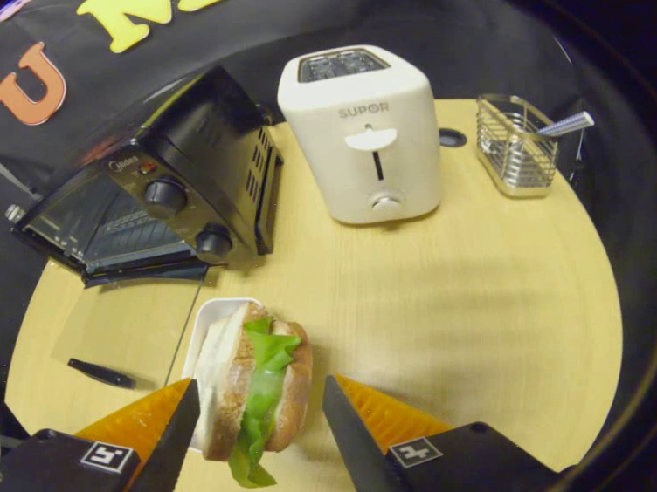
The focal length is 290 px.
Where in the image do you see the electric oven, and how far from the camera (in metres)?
[158,188], 0.176 metres

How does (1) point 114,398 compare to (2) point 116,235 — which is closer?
(1) point 114,398

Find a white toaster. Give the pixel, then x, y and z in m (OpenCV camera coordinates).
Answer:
[363, 132], at (0.033, -0.099, 0.200)

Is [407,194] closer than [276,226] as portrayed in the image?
Yes

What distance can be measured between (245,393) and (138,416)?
0.191ft

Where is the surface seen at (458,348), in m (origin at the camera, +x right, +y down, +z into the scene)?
(0.114, 0.089, 0.201)

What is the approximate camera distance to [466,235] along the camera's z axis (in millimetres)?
267

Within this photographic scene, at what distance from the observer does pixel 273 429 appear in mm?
115

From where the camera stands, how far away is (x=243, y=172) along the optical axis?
0.268 metres

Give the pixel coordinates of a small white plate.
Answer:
(209, 330)

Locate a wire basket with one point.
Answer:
[515,149]

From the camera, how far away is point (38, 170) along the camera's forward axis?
45.3 centimetres

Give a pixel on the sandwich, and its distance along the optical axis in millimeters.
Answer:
(254, 393), 122 millimeters

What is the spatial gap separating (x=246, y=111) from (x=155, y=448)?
37.5cm

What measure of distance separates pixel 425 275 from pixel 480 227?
94mm

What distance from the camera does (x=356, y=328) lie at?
0.764 feet

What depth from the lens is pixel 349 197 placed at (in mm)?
267

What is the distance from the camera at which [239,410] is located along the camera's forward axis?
0.115 metres

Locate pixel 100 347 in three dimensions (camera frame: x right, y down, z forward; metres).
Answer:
(-0.327, 0.169, 0.281)

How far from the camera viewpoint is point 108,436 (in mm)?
53

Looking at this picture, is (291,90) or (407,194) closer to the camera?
(291,90)

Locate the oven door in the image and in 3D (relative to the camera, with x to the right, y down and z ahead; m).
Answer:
(123,324), at (-0.279, 0.122, 0.295)

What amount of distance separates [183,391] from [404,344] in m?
0.173
